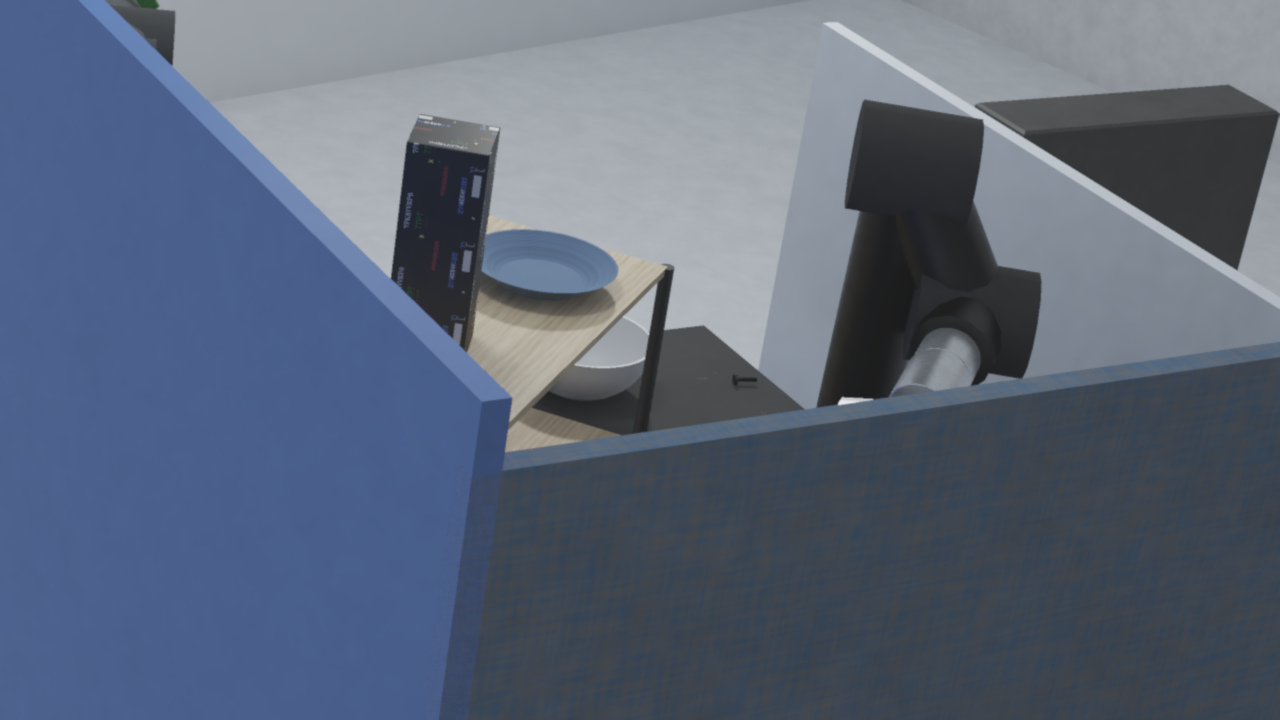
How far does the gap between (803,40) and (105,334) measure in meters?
4.513

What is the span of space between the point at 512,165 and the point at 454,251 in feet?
10.014

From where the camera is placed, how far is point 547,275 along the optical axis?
2.609 m

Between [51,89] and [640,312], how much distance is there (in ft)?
9.198

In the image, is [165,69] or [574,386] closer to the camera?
[165,69]

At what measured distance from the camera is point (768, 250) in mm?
5186

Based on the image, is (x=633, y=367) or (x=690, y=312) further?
(x=690, y=312)

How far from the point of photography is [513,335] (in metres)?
2.483

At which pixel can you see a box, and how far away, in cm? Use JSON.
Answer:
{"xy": [445, 219], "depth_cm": 234.0}

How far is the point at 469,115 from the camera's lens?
5608mm

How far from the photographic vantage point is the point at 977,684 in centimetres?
183.8

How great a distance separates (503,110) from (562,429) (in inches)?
116.94

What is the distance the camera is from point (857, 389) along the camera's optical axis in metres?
2.386

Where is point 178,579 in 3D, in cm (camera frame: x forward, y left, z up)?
(194.6, 34.3, -16.3)

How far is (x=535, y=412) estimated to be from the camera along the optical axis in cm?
279.3

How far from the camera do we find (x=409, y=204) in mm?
2337

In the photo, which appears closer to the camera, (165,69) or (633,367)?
(165,69)

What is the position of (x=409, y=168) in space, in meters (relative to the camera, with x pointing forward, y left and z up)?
(2.322, 0.204, 0.170)
